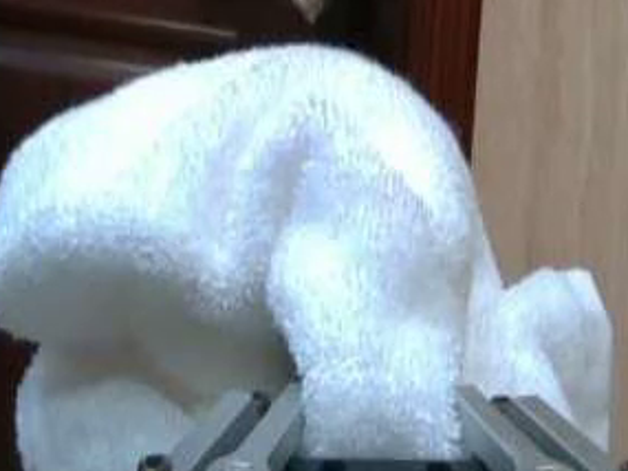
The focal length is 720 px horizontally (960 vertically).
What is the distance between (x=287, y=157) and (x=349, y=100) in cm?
2.0

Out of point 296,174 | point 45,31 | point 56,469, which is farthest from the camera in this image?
point 45,31

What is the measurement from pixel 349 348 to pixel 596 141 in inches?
22.90

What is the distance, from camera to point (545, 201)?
0.673 metres

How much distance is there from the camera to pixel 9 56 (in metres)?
0.622

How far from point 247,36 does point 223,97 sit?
49.0cm

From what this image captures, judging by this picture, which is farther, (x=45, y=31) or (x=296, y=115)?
(x=45, y=31)

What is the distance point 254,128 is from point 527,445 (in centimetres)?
8.9

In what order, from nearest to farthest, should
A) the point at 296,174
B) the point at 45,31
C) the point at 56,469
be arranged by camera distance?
the point at 296,174, the point at 56,469, the point at 45,31

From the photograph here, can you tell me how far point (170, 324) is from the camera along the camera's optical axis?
0.641 ft

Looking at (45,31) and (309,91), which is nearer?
(309,91)

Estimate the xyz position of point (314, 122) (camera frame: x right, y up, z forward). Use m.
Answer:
(0.001, 0.022, 0.185)

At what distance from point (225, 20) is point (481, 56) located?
237 mm

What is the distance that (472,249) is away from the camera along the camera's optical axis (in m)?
0.190

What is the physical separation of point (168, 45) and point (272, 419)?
0.533 metres

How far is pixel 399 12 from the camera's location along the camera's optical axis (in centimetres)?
62.1

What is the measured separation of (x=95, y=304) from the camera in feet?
0.658

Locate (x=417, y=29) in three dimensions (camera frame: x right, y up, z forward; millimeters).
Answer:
(90, 133, 606)

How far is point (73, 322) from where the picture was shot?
0.206 m

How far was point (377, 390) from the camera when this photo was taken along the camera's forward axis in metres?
0.172

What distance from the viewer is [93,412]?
0.214 metres

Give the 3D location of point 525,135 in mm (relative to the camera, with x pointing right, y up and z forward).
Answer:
(198, 71, 661)
